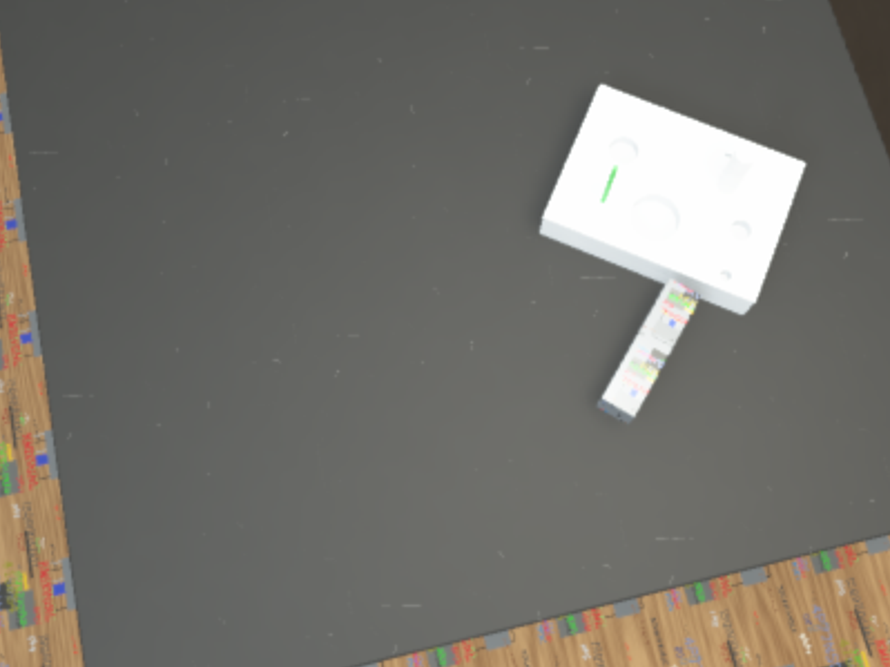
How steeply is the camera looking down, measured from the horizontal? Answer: 76 degrees
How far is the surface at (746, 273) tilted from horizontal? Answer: 0 degrees
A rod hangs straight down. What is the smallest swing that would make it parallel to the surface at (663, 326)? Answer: 90 degrees
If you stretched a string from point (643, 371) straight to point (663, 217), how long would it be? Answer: 13 centimeters
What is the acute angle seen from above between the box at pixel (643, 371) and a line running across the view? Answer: 59 degrees
